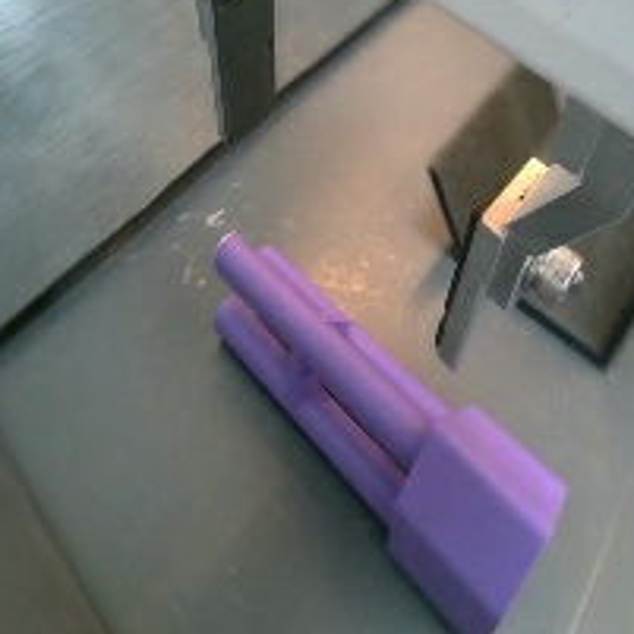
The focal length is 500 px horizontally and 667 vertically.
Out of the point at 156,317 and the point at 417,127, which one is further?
the point at 417,127

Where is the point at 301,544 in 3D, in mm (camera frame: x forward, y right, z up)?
(195, -6, -67)

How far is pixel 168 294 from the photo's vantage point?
25.5 cm

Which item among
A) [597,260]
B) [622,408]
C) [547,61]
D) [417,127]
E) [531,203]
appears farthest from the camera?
[417,127]

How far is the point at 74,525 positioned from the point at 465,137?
228 millimetres

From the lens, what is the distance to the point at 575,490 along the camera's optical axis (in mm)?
206

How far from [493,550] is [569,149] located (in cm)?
9.4

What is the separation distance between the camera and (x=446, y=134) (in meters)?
0.317

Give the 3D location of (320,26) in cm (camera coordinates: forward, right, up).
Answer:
(34.1, 0.2, 15.1)

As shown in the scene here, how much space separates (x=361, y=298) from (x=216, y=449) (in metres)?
0.092

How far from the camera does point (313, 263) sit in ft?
0.869

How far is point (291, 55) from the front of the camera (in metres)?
0.327

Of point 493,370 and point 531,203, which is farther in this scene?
point 493,370

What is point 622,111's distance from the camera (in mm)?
63

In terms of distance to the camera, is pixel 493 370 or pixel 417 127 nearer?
pixel 493 370

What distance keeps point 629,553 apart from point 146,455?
19.8cm

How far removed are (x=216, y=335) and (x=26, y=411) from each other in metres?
0.090

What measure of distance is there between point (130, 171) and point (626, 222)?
270 millimetres

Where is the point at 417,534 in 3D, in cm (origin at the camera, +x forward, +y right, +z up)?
(16.1, 3.3, -5.3)

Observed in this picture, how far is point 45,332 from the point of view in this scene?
244mm

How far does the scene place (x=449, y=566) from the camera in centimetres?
15.6

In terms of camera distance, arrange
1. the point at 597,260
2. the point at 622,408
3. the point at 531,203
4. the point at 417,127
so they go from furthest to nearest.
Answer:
the point at 417,127, the point at 597,260, the point at 622,408, the point at 531,203

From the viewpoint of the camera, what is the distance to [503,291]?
0.363 feet
